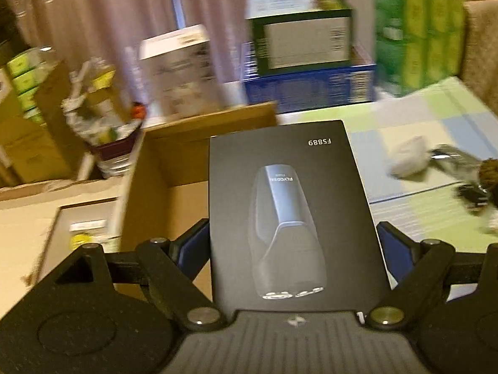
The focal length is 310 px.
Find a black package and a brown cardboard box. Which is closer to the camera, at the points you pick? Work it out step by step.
Black package: pixel (296, 244), depth ≈ 13.1 cm
Brown cardboard box: pixel (167, 193), depth ≈ 49.9 cm
Depths: 13.1 < 49.9
Closer to the camera: black package
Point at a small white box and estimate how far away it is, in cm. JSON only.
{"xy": [177, 64], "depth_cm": 56.7}
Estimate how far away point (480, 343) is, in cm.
4.5
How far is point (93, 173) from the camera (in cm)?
109.8
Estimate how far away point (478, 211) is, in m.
0.420
